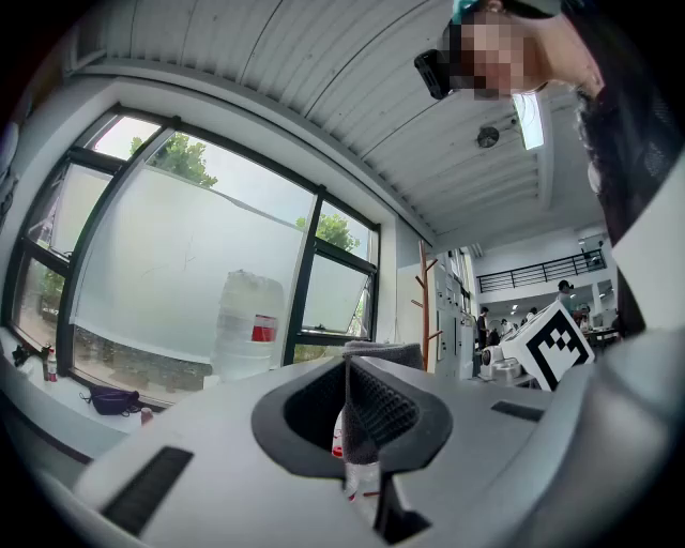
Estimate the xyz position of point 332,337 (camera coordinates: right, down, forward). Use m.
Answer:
(-0.105, 0.553, 1.389)

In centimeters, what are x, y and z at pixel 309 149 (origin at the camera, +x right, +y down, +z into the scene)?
(-31.1, -115.2, 123.9)

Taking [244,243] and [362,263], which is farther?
[362,263]

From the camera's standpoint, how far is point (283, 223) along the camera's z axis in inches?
52.95

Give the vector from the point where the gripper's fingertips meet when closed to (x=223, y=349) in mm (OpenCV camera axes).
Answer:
(-441, 211, 363)

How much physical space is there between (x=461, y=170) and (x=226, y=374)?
2.422 m

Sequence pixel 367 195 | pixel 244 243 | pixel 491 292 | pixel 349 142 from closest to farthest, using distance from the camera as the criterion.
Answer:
pixel 244 243
pixel 349 142
pixel 367 195
pixel 491 292

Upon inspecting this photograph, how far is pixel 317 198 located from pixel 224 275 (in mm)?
1106

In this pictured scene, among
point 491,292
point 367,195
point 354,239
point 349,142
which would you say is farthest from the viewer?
point 491,292

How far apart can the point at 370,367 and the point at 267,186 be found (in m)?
1.663

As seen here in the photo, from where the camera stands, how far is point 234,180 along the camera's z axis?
44.05 inches

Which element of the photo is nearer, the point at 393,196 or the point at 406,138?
the point at 406,138

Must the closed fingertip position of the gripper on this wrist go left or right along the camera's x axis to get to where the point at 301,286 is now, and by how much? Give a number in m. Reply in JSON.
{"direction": "left", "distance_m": 0.353}

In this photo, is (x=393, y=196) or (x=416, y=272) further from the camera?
(x=393, y=196)

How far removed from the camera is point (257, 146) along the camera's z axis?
1.151m

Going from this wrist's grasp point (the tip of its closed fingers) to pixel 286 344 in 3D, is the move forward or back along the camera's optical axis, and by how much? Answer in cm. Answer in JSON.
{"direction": "forward", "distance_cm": 100.1}

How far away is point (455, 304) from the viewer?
1567 mm

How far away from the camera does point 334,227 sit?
1739mm

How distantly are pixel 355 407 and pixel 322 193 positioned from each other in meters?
1.783

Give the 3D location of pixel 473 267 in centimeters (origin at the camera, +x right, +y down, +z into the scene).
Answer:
(473.9, -32.1, 501.7)

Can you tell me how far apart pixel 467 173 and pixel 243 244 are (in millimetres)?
2309

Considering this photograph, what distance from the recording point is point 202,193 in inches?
37.17

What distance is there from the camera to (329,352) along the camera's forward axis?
1465 mm

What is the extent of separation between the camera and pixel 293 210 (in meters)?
1.437

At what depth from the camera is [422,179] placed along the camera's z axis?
158.7 centimetres

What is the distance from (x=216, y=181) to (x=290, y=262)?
0.946 m

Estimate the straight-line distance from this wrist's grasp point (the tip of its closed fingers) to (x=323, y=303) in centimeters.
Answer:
139.2
